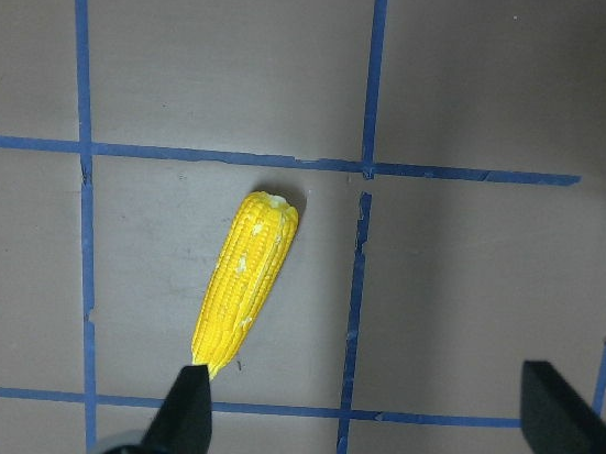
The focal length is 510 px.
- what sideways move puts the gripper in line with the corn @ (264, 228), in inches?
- Left 2.3 inches.
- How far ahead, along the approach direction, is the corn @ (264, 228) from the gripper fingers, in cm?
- About 24.0 centimeters.
